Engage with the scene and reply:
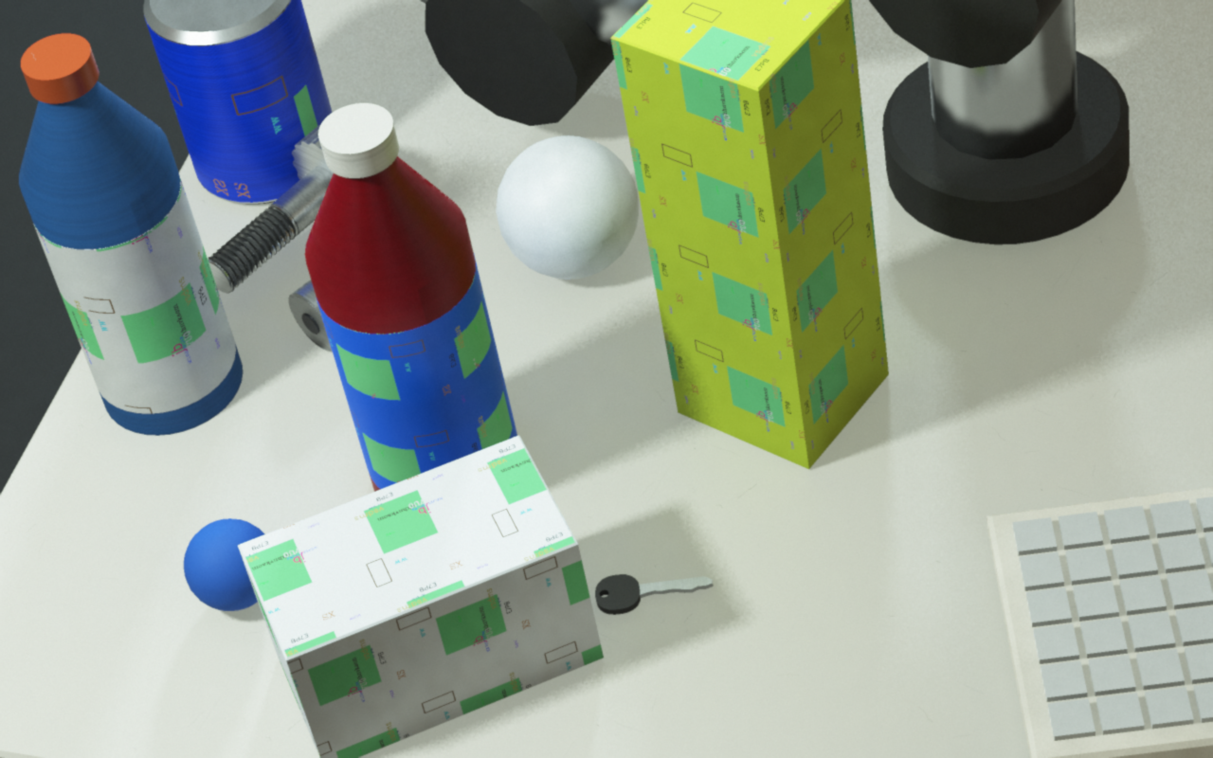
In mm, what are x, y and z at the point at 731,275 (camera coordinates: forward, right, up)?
(1183, 52, 43)

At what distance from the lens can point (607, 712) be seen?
1.169 metres

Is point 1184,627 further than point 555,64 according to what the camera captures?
No

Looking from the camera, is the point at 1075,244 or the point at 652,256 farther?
the point at 1075,244

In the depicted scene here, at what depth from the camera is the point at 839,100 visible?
1.147m

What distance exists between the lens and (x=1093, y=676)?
1.127 meters

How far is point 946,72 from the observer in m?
1.294

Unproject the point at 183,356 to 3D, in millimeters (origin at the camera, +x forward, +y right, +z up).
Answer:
(1287, -190, 10)

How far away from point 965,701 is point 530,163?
1.097ft

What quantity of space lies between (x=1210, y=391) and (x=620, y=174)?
28.5 cm

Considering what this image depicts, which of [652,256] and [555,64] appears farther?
[555,64]

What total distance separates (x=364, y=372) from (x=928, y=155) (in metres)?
0.300

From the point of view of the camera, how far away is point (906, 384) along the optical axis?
50.12 inches

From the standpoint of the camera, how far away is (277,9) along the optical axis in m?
1.349

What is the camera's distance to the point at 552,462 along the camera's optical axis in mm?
1270

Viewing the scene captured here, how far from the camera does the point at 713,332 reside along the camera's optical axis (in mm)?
1219

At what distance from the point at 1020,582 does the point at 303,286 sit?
1.212ft

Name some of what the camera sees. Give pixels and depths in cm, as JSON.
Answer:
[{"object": "key", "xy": [632, 592], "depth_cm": 120.7}, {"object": "can", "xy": [240, 89], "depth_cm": 136.1}]
